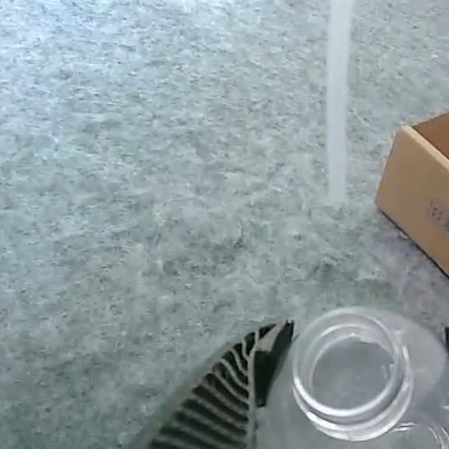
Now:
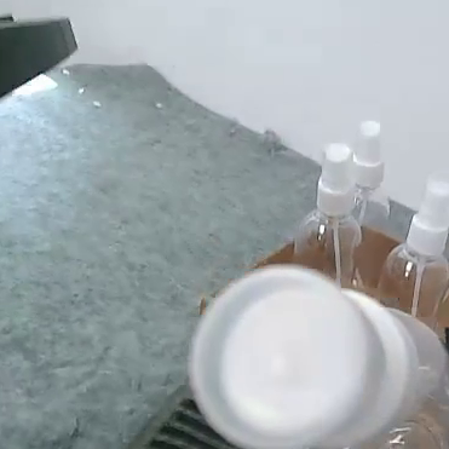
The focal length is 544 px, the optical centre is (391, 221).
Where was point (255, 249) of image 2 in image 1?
[447, 100]
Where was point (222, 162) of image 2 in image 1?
[417, 1]
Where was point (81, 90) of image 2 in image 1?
out of view
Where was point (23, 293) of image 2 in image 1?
[202, 88]
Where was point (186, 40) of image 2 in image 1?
out of view
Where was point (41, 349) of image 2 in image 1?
[215, 149]
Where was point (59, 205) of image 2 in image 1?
[247, 8]
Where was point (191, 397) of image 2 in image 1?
on the gripper
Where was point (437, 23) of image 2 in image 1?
out of view
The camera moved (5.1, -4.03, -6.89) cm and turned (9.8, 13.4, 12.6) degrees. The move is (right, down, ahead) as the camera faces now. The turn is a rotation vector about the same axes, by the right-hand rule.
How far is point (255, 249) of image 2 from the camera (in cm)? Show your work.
Match in image 1: (447, 100)
Lens distortion: small
Without the rotation = (447, 100) rotated by (-9.8, -13.4, -12.6) degrees = (303, 199)
Disparity in y = 199 − 249 = -50 px
Pixels from centre = 199 − 221 = -22 px
Depth = (focal length × move down − pixels from centre × move ahead) ÷ disparity = (544 × (-4.03) − (-22) × (-6.89)) ÷ (-50) = (-2192.32 − 151.58) ÷ (-50) = -2343.9 ÷ (-50) = 46.9 cm
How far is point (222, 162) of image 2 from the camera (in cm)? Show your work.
Match in image 1: (417, 1)
Lens distortion: small
Without the rotation = (417, 1) rotated by (-9.8, -13.4, -12.6) degrees = (253, 112)
Disparity in y = 112 − 162 = -50 px
Pixels from centre = 112 − 221 = -109 px
Depth = (focal length × move down − pixels from centre × move ahead) ÷ disparity = (544 × (-4.03) − (-109) × (-6.89)) ÷ (-50) = (-2192.32 − 751.01) ÷ (-50) = -2943.33 ÷ (-50) = 58.9 cm
